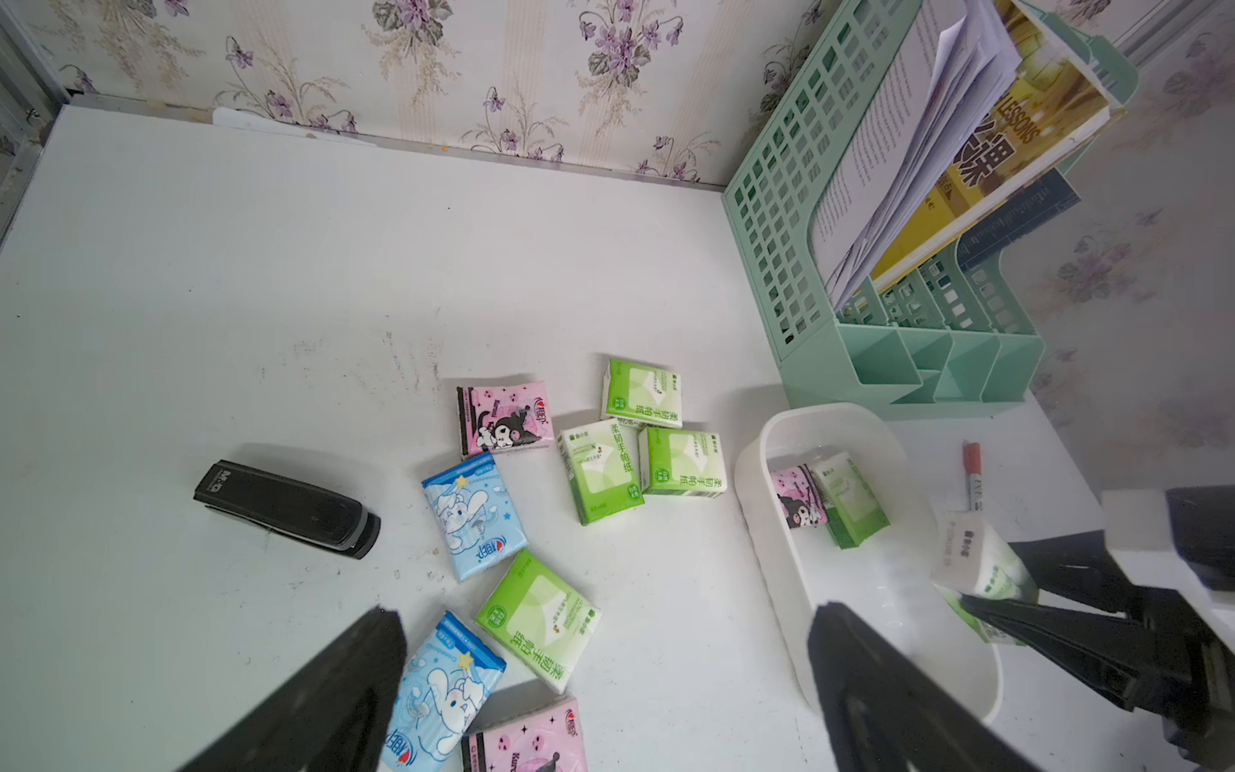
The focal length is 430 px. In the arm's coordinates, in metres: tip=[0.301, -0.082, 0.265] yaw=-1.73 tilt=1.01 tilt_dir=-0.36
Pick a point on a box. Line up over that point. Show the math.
Box: pixel (679, 457)
Going straight down, the gripper lands at: (504, 635)
Gap right in the image ≈ 0.135 m
Gap up in the image ≈ 0.129 m
Image right, in the arm's axes = (cos(yaw), sin(yaw)) = (cos(-1.73), sin(-1.73)) = (-0.159, -0.987)
Image up, in the arm's axes = (-sin(yaw), cos(yaw)) = (0.987, -0.159)
Move = gap right * image right + gap up * image up = 0.135 * (-0.159, -0.987) + 0.129 * (0.987, -0.159) = (0.106, -0.154) m
Goal = tip + move = (0.301, -0.082) + (0.106, -0.154) = (0.407, -0.236) m
Length of the move = sqrt(0.106^2 + (-0.154)^2) = 0.187 m
Lined up before the move (within 0.02 m)? 0.187 >= 0.02, so no
